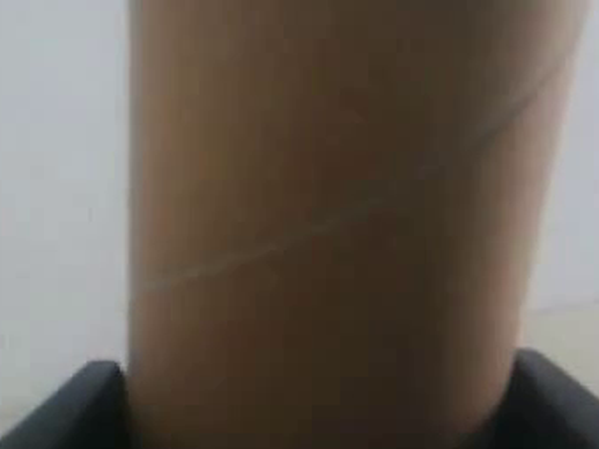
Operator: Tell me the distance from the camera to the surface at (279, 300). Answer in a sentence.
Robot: From the lens, the surface at (279, 300) is about 9.4 cm away.
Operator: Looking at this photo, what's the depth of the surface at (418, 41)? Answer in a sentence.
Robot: The image puts the surface at (418, 41) at a depth of 8.7 cm.
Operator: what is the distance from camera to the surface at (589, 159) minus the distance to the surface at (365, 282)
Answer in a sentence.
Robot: In this image, the surface at (589, 159) is behind the surface at (365, 282) by roughly 52.2 cm.
